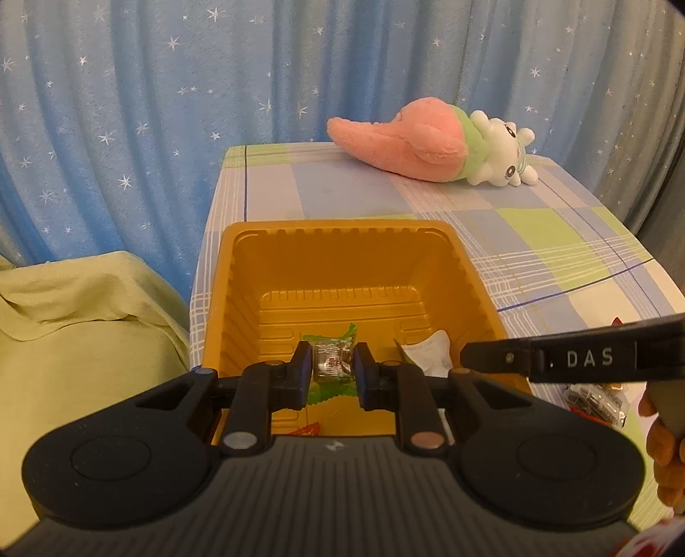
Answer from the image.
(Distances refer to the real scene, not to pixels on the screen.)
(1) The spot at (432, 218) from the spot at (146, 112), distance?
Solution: Just about 577 mm.
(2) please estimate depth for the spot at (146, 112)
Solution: It's about 505 mm away.
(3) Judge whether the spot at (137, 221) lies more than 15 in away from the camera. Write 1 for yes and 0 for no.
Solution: 1
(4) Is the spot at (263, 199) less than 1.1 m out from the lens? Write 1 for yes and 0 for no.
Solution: 1
